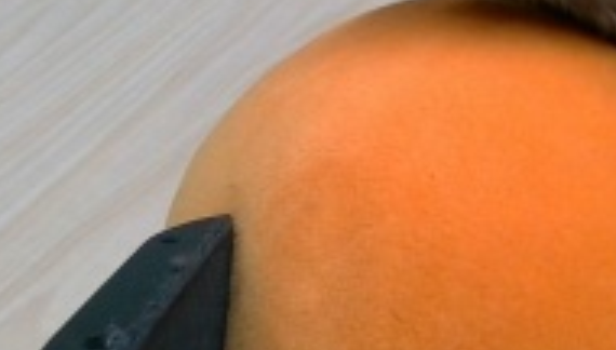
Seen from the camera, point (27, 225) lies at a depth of 9.6 inches.
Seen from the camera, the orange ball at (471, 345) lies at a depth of 3.1 inches.
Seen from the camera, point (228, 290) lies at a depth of 3.6 inches.
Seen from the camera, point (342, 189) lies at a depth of 3.6 inches.
